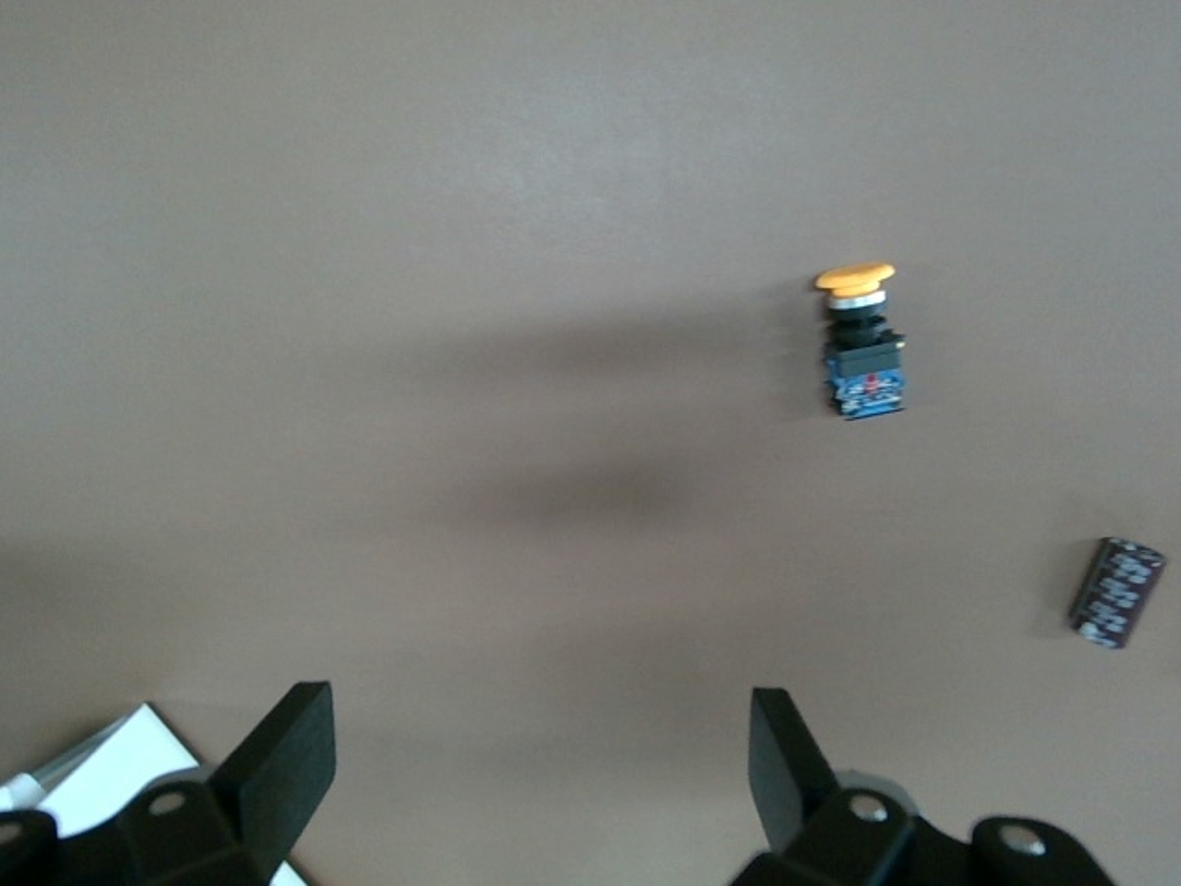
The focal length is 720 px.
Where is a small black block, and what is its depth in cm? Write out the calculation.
Position in the image: (1115, 591)
Endpoints: (1088, 641), (1137, 543)
Span in pixels = √((1137 - 1088)² + (641 - 543)²) = 110 px
Physical span ≈ 6.5 cm
Depth = focal length × physical span / span in pixels = 720 × 6.5 / 110 = 42.5 cm
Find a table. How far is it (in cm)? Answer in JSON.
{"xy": [541, 757], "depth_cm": 49.4}
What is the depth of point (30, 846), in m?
0.10
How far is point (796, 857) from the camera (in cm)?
9.3
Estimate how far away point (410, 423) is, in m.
0.43
